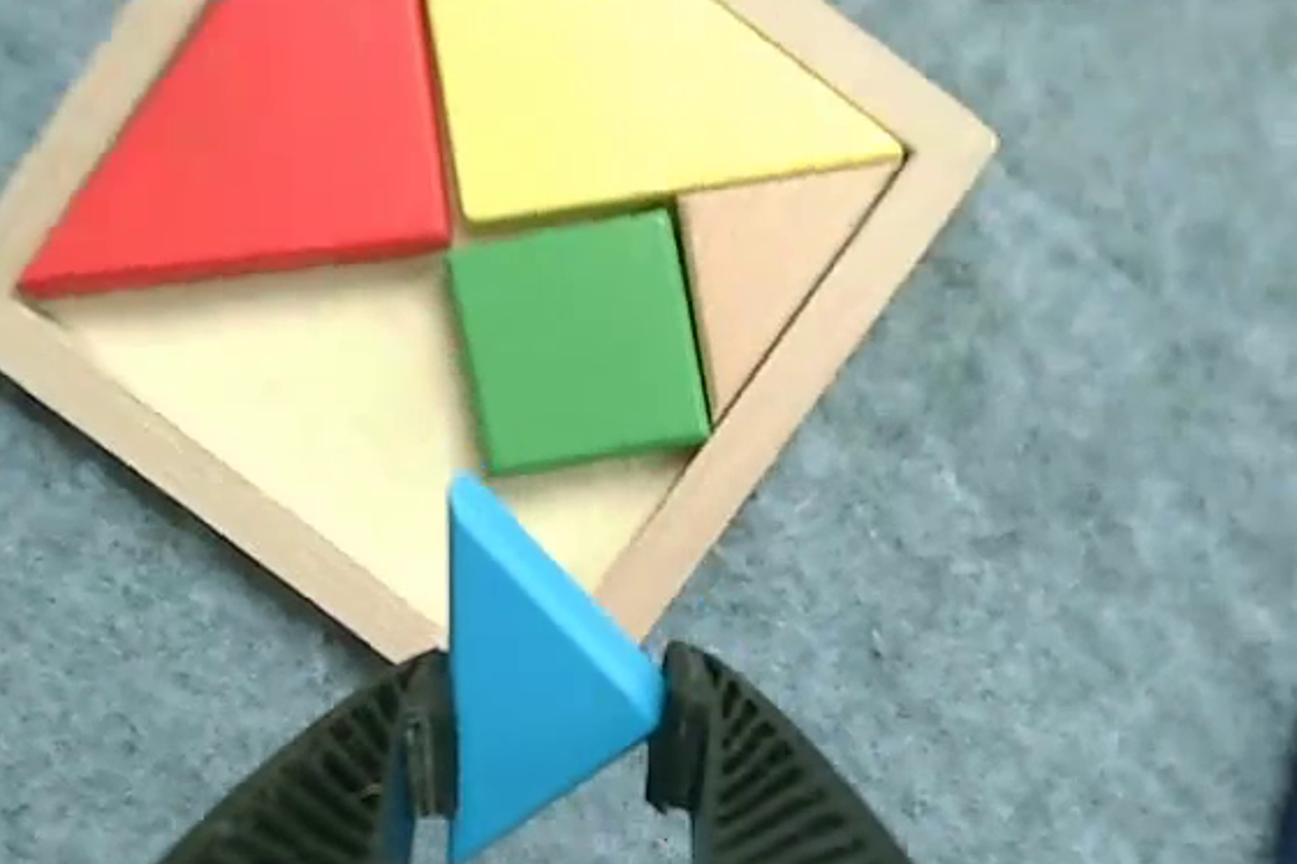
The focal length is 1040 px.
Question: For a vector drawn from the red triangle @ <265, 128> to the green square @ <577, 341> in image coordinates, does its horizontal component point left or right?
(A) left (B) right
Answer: (B) right

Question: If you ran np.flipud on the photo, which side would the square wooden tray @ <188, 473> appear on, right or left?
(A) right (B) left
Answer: (B) left

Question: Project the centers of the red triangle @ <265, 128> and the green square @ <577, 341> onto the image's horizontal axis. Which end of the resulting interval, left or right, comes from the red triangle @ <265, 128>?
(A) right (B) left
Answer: (B) left

